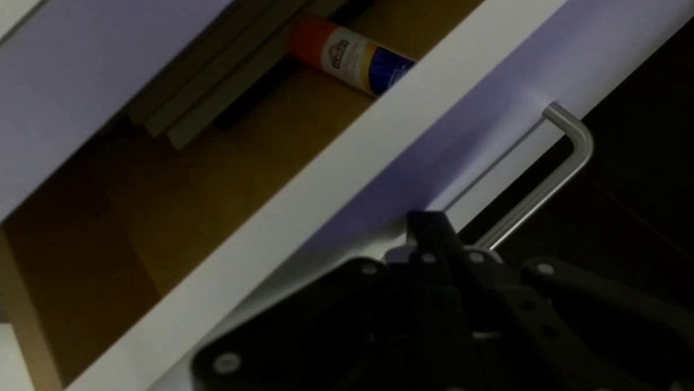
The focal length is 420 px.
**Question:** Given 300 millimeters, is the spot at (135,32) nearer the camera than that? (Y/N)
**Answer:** Y

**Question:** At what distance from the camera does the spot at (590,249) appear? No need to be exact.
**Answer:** Close to 90 centimeters.

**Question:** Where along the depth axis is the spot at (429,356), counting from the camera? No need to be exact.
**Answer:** Close to 8 centimeters.

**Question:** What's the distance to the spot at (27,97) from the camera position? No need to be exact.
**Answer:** Depth: 12 centimeters.

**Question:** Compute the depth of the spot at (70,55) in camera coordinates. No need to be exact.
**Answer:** About 12 centimeters.

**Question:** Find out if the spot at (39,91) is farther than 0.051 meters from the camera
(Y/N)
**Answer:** Y

